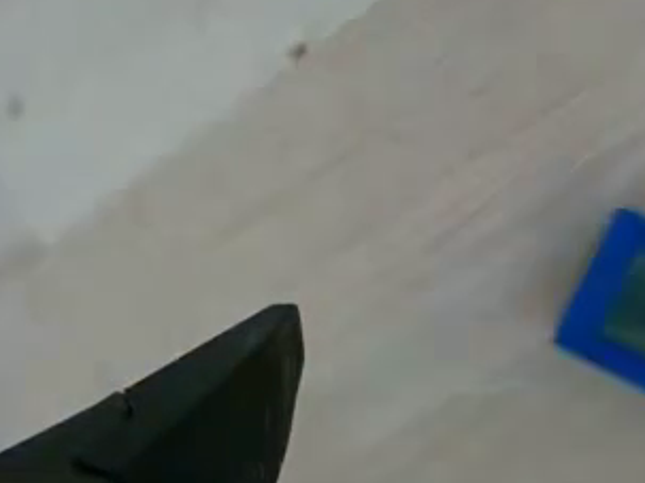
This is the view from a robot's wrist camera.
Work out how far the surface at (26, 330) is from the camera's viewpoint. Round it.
22 cm

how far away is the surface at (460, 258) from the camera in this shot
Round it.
17 cm

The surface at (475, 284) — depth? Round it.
17 cm

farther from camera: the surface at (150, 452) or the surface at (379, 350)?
the surface at (379, 350)

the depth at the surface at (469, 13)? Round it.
16 cm

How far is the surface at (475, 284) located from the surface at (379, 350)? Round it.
3 cm

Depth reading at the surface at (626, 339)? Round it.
16 cm

